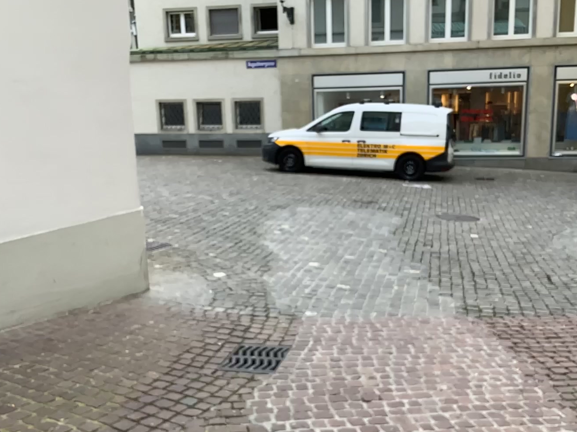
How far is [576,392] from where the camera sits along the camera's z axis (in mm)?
4127

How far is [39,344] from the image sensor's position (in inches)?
193

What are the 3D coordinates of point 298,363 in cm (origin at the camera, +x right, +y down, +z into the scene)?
(7, 98, 461)

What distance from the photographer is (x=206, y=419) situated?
3.70 metres

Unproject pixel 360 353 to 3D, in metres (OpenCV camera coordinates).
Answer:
(0.50, 0.96, 4.82)

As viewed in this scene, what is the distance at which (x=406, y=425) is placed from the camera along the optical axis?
364cm

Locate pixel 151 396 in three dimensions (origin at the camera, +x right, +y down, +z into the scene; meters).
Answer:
(-0.79, 1.04, 4.00)

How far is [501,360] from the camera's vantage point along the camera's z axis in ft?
15.5

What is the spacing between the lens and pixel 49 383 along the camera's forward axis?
416 centimetres

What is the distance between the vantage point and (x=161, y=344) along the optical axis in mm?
4950

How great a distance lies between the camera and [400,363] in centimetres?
462

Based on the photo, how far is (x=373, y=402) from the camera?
3.94 meters
